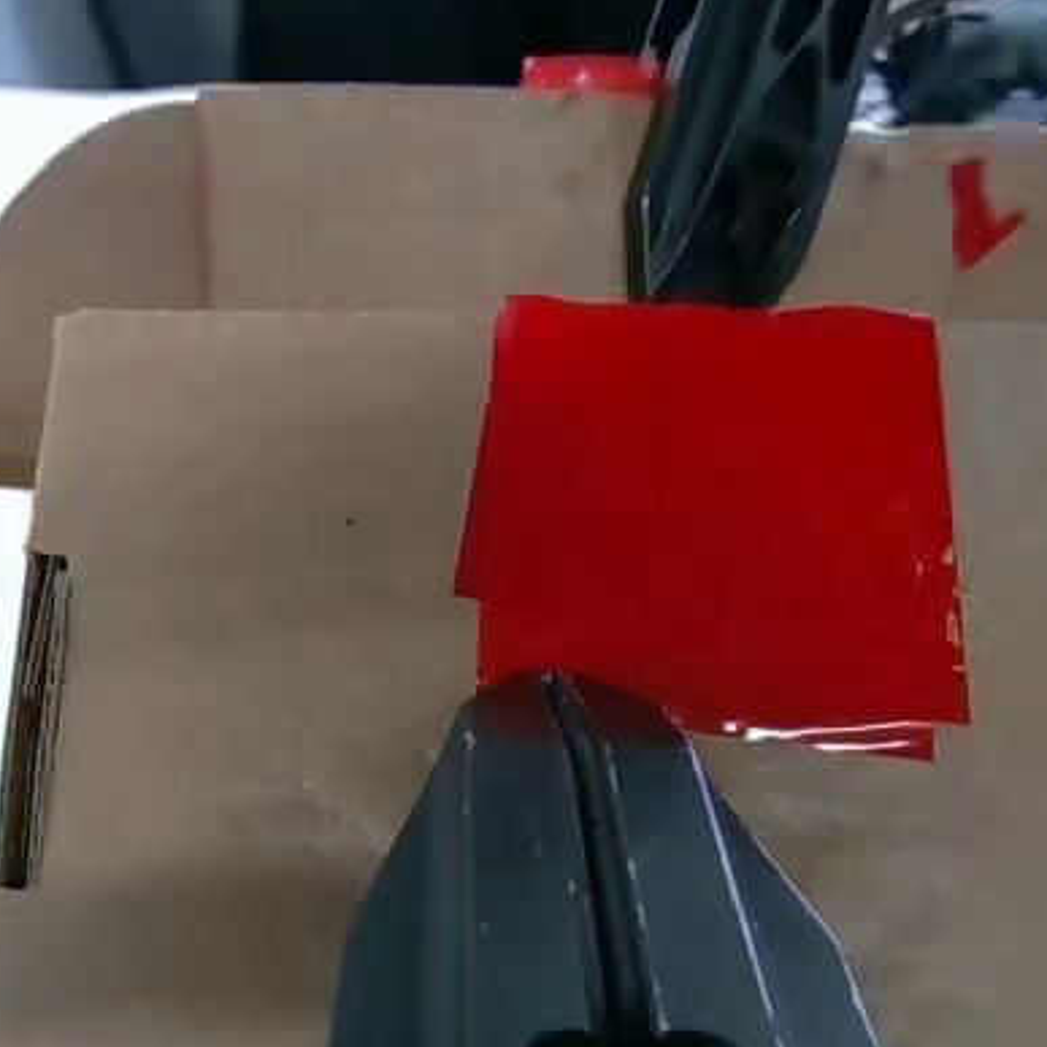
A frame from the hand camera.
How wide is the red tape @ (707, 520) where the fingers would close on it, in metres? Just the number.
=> 0.048
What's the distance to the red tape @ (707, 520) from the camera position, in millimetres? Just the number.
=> 104
